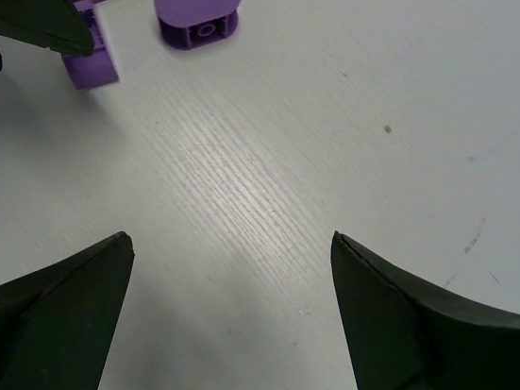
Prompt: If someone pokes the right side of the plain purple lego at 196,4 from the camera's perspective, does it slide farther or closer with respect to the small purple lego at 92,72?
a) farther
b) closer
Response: b

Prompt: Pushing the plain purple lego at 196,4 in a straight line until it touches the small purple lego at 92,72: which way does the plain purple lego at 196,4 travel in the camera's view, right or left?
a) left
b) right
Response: a

